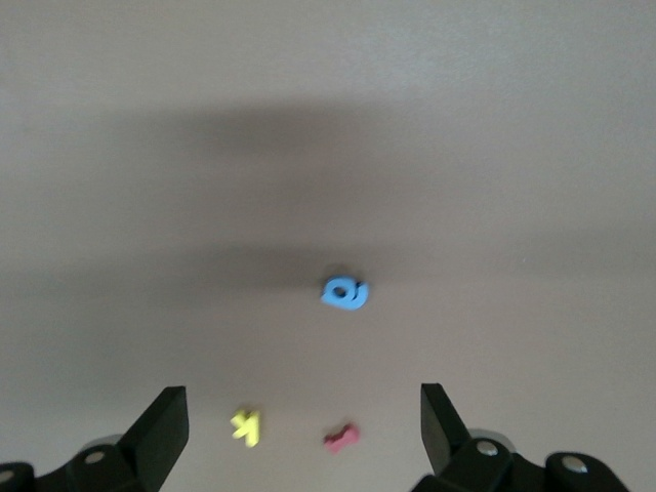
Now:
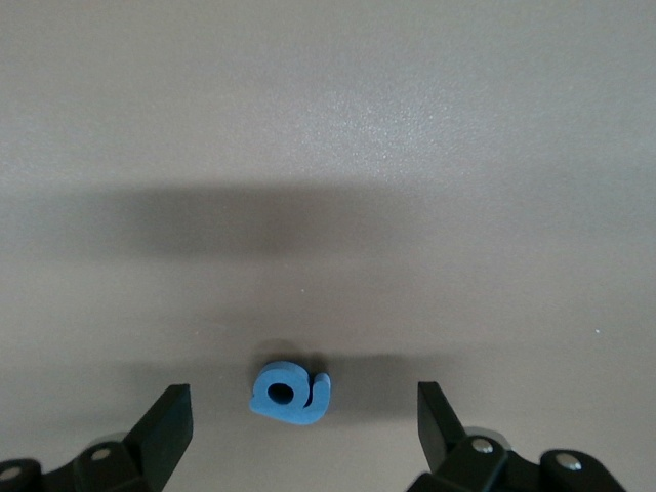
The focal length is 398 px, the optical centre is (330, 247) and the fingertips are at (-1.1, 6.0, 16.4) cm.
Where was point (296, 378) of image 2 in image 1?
[349, 284]
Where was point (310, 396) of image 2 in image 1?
[356, 293]
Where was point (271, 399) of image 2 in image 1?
[334, 295]
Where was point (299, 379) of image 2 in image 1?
[350, 284]
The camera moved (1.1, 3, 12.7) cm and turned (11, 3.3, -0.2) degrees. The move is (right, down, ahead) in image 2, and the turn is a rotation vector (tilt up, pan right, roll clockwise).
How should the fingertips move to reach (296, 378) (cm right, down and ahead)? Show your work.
Match in image 1: (349, 284)
Lens distortion: small
With the camera's turn undone = (349, 284) rotated by (-11, -3.3, 0.2) degrees = (326, 363)
Disparity in x = 326 - 296 = 30 px
Pixels from centre = 326 - 330 = -4 px
Depth = (focal length · move right - pixels from centre · move ahead) / disparity = (398 · 1.1 - (-4) · 12.7) / 30 = (437.8 - (-50.8)) / 30 = 488.6 / 30 = 16.3 cm
Right of the camera = (x - centre x) · depth / focal length = (296 - 330) · 16.3 / 398 = -1.4 cm
Down from the camera = (y - centre y) · depth / focal length = (378 - 247) · 16.3 / 398 = 5.4 cm
Offset = (right, down, depth) - fingertips = (-1.4, 5.4, 16.3) - (-1.1, 6.0, 16.4) = (-0.3, -0.6, -0.1) cm
If I closed now, would that point be between the fingertips? yes
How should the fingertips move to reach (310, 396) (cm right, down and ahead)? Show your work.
Match in image 1: (356, 293)
Lens distortion: small
With the camera's turn undone = (356, 293) rotated by (-11, -3.3, 0.2) degrees = (333, 373)
Disparity in x = 333 - 310 = 23 px
Pixels from centre = 333 - 330 = 3 px
Depth = (focal length · move right - pixels from centre · move ahead) / disparity = (398 · 1.1 - 3 · 12.7) / 23 = (437.8 - 38.1) / 23 = 399.7 / 23 = 17.4 cm
Right of the camera = (x - centre x) · depth / focal length = (310 - 330) · 17.4 / 398 = -0.9 cm
Down from the camera = (y - centre y) · depth / focal length = (396 - 247) · 17.4 / 398 = 6.5 cm
Offset = (right, down, depth) - fingertips = (-0.9, 6.5, 17.4) - (-1.1, 6.0, 16.4) = (0.2, 0.5, 1.0) cm
If I closed now, would that point be between the fingertips? maybe
